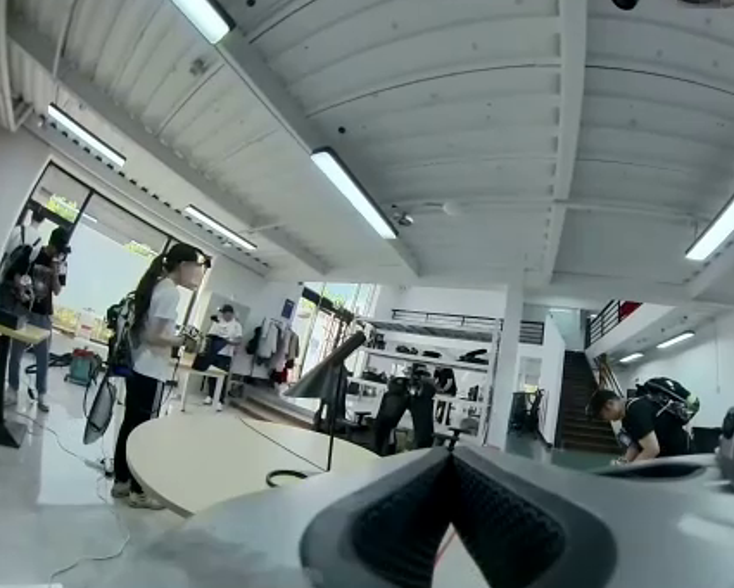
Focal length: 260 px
Is the spot at (259, 116) farther from the camera than the spot at (555, 203), or is it the other way around? Reply in plain English.
The spot at (259, 116) is the more distant one.
Compute the depth difference, the spot at (558, 383) minus the spot at (512, 109). Reply in plain English.
Something like 2.08m.
is the spot at (360, 293) nearer to camera compared to the spot at (446, 215)
Reply YES or NO.
NO.
How far away from the viewer does the spot at (645, 127) sit? Reply in plain English.
Close to 0.78m.
Estimate the real-world distance between the spot at (512, 109) and the spot at (360, 293). Reply in plain English.
Straight line: 3.83m.
